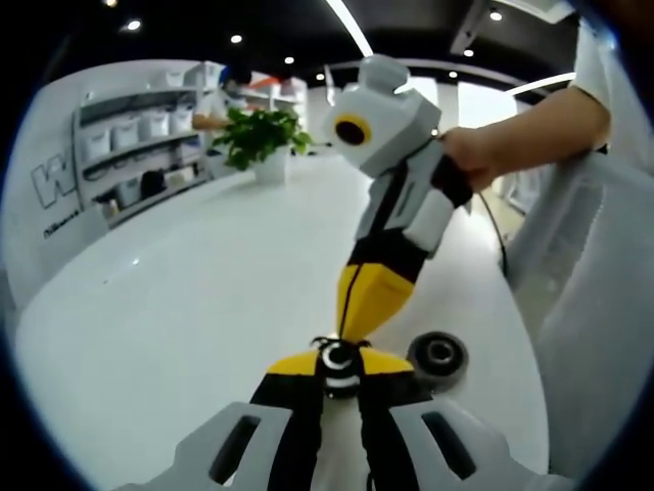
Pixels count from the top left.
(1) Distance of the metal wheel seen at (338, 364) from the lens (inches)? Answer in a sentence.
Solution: From the viewpoint of this photo, the metal wheel seen at (338, 364) is 4.6 in away.
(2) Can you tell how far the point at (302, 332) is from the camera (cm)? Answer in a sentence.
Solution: The distance between the lens and the point at (302, 332) is 16.2 cm.
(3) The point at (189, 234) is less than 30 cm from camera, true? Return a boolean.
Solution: False
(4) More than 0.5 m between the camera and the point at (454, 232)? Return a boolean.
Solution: False
